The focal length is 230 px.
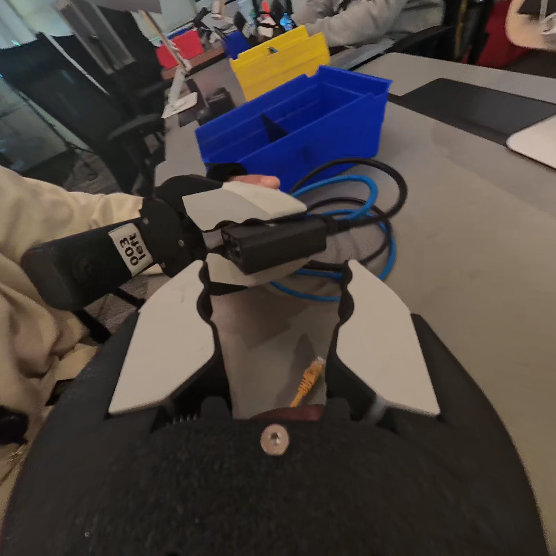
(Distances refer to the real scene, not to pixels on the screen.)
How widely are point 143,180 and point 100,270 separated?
3.949 feet

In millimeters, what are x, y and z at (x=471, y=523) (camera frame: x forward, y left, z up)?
(39, -33, -41)

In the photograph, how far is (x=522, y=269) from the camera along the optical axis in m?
0.232

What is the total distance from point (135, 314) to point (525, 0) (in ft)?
1.525

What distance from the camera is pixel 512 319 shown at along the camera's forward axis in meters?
0.210

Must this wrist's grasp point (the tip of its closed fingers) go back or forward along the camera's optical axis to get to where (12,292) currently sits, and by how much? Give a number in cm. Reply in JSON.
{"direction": "forward", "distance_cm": 15.8}

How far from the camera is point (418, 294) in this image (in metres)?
0.248

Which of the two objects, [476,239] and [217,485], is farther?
[476,239]

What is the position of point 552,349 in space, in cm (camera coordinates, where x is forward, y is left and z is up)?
(19.0, -22.3, -5.9)

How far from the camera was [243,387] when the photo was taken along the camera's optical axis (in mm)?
244

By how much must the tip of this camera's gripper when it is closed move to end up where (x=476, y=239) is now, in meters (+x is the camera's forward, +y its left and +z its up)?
(0.121, -0.226, 0.034)

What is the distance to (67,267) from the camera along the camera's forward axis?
0.143 metres

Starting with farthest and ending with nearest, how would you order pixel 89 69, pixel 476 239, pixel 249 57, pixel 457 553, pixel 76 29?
1. pixel 89 69
2. pixel 76 29
3. pixel 249 57
4. pixel 476 239
5. pixel 457 553

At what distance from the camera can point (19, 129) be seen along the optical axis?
319.8 cm

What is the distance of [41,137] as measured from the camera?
10.993 ft

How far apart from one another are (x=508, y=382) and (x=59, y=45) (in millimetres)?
2444

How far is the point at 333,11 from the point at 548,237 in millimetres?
1432

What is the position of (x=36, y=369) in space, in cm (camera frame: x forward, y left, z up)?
(31.9, 33.0, -12.6)

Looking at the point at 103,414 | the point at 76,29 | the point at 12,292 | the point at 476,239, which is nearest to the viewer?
the point at 103,414

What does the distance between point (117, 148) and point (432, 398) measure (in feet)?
4.526

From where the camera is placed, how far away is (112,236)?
17.8 cm

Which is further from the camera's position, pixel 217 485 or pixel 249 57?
pixel 249 57

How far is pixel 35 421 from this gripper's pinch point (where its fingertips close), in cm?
36.5

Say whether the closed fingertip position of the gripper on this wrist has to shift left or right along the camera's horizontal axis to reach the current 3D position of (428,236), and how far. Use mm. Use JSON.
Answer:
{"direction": "right", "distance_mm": 184}

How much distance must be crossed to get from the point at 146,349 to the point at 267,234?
8.1 cm

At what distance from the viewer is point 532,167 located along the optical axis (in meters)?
0.299

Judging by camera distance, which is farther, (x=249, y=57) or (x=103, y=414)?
(x=249, y=57)
